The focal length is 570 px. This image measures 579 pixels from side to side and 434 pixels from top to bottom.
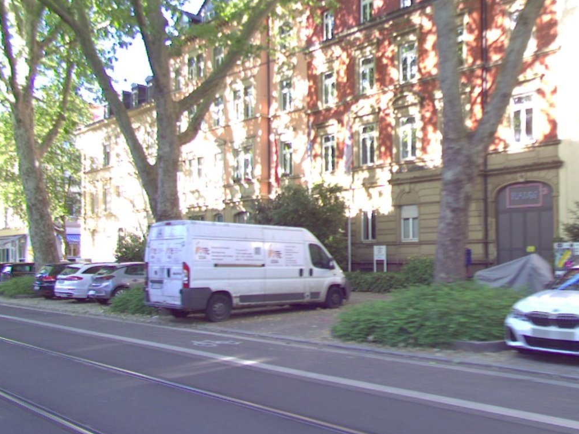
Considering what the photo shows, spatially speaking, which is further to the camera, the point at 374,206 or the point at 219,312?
the point at 374,206

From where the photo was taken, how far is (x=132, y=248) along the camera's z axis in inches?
1566

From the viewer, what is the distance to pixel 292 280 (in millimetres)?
15968

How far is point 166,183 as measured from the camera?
59.5 feet

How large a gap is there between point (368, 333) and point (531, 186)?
1365 cm

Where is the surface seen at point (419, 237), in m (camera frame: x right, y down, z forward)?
(5.70, 0.86, 24.51)

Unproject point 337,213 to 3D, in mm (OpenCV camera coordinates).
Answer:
(2040, -149, 24271)

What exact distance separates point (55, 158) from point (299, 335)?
4544 cm

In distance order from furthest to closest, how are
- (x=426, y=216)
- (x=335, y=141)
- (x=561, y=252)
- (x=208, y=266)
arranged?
(x=335, y=141) → (x=426, y=216) → (x=561, y=252) → (x=208, y=266)

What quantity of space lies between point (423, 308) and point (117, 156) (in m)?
41.9

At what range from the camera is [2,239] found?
223ft

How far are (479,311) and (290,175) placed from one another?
75.6 ft

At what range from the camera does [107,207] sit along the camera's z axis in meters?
49.8

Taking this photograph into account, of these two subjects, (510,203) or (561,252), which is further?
(510,203)

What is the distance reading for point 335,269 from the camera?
17.1 meters

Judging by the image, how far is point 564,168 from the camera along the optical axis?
65.4 feet

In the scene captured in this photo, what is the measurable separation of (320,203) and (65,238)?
36256 mm

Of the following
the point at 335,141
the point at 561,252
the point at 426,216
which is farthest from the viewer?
the point at 335,141

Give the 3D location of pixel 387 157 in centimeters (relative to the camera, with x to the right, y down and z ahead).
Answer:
(450, -266, 2616)

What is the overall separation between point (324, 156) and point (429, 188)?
761 centimetres

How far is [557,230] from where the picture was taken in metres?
20.1

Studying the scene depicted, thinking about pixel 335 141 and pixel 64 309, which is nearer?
pixel 64 309

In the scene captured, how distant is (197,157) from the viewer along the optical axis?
3782cm
